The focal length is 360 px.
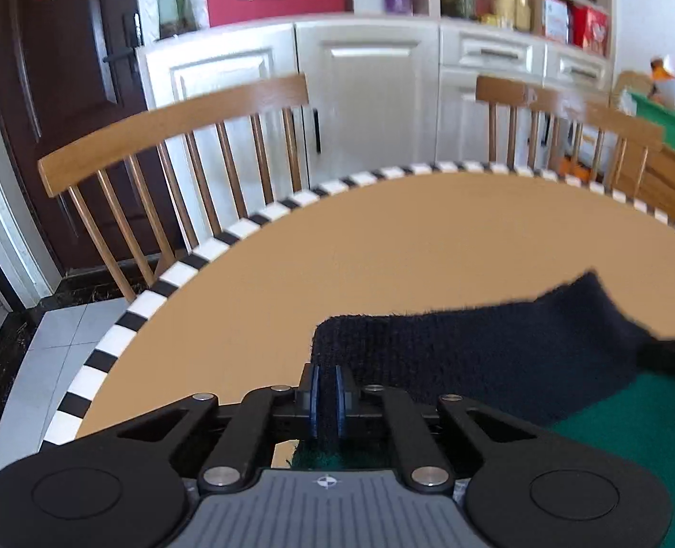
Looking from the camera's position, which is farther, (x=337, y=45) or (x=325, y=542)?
(x=337, y=45)

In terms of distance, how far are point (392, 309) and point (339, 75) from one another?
2.739 feet

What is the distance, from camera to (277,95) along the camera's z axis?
1.705ft

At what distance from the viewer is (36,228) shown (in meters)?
1.33

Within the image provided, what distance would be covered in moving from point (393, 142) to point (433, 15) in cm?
42.6

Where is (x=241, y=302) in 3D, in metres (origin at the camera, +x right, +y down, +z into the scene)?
(-0.080, 0.024, 0.294)

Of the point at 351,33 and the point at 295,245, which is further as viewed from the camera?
the point at 351,33

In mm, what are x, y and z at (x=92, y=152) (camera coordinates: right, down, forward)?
(-341, -174, 401)

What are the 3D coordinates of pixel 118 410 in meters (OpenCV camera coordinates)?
(-0.156, 0.096, 0.210)

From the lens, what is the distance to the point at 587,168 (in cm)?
94.0

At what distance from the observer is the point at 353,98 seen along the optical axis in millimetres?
931

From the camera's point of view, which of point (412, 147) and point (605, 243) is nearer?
point (605, 243)

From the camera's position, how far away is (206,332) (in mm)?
269

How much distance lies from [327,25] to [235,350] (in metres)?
0.90

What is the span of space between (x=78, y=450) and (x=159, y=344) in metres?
0.22

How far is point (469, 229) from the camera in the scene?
1.194 ft

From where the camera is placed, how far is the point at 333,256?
0.34 meters

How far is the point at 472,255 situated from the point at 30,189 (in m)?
1.88

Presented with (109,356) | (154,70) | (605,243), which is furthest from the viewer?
(154,70)

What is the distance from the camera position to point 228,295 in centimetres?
30.2

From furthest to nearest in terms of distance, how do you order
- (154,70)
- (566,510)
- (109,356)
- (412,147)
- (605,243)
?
(412,147), (154,70), (605,243), (109,356), (566,510)

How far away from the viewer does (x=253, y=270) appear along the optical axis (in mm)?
329

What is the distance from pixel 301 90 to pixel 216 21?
20.86 inches
